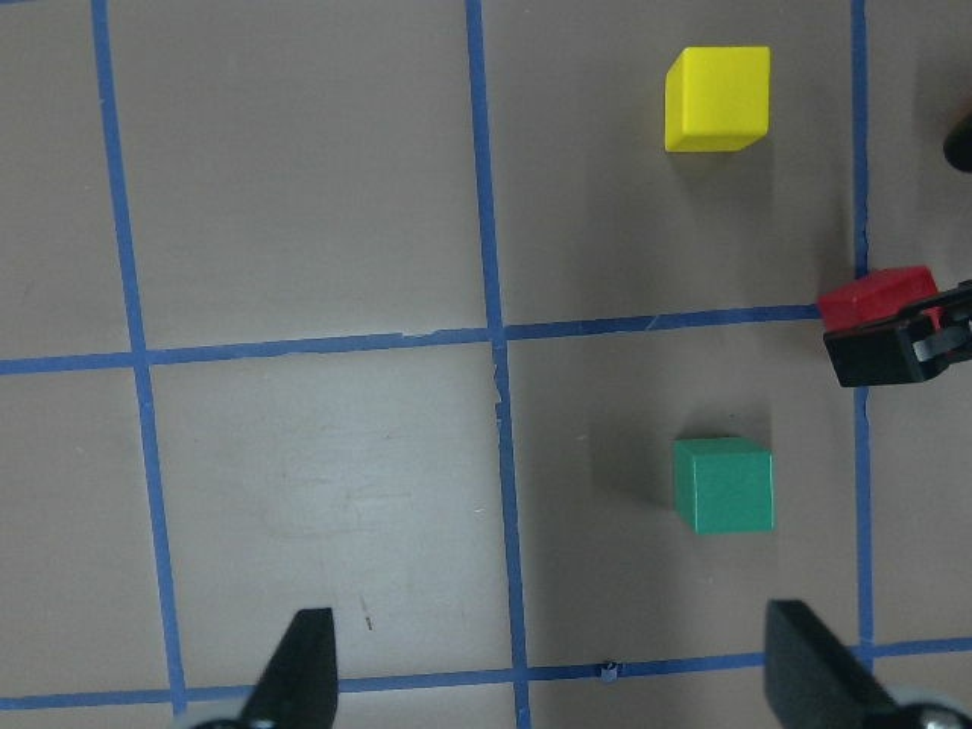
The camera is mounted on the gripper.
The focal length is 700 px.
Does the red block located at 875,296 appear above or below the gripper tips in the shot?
above
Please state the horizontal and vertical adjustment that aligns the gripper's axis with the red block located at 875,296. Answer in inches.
right by 8.4 / up by 2.7
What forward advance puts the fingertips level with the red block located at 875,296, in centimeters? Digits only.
26.5
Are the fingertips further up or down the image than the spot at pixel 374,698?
up
